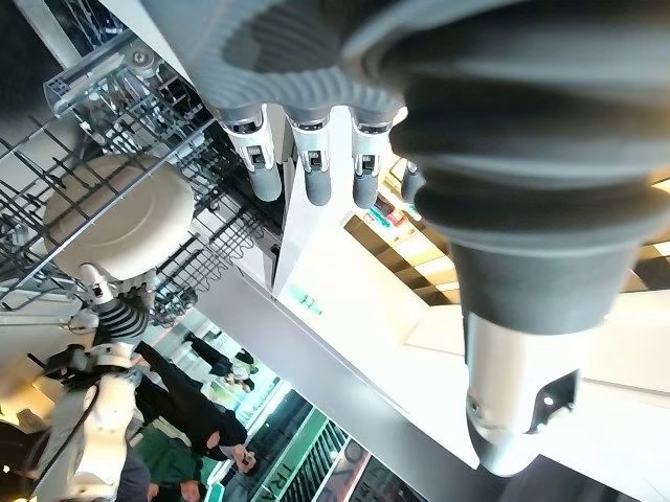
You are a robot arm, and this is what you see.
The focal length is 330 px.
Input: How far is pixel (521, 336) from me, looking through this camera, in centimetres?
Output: 7.3 centimetres
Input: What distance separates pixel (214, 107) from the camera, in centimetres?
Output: 9.5 centimetres
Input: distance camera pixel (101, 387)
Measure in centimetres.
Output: 35.1 centimetres
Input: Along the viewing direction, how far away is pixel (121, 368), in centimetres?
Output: 37.7 centimetres
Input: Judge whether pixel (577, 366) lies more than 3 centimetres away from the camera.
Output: yes
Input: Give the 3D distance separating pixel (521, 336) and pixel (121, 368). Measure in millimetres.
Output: 432 millimetres
